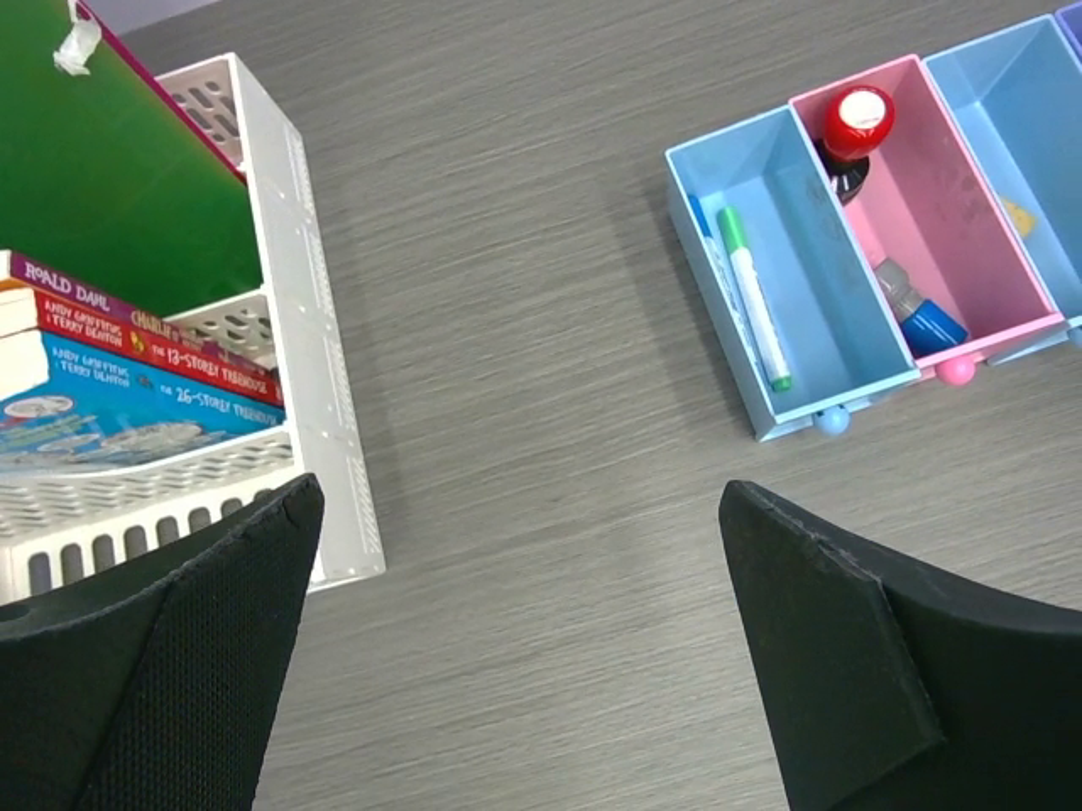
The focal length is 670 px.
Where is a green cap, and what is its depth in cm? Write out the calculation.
Position in the image: (731, 227)
Edge pixels: (725, 209), (738, 249)
Size in pixels = sqrt((738 - 725)^2 + (249 - 209)^2) = 42 px
Real size ≈ 2.8 cm
Distance = focal length * real size / size in pixels = 670 * 2.8 / 42 = 44.7 cm
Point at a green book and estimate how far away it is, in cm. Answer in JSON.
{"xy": [119, 198], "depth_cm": 36.3}
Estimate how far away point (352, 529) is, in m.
0.384
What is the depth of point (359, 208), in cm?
47.1
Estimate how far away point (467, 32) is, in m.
0.490
